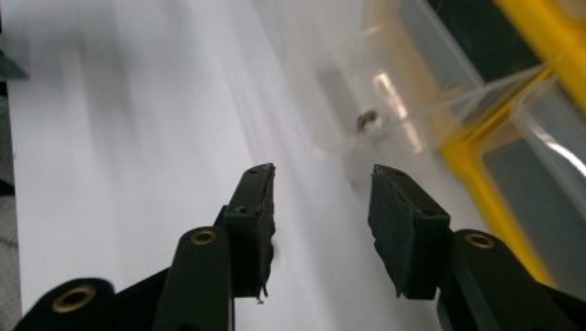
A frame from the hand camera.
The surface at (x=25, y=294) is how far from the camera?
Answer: approximately 22.4 cm
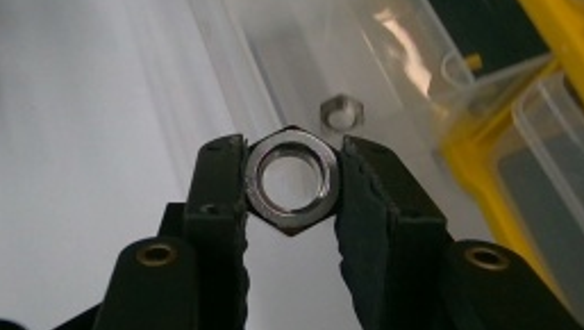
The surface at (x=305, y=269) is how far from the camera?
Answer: approximately 25.3 cm
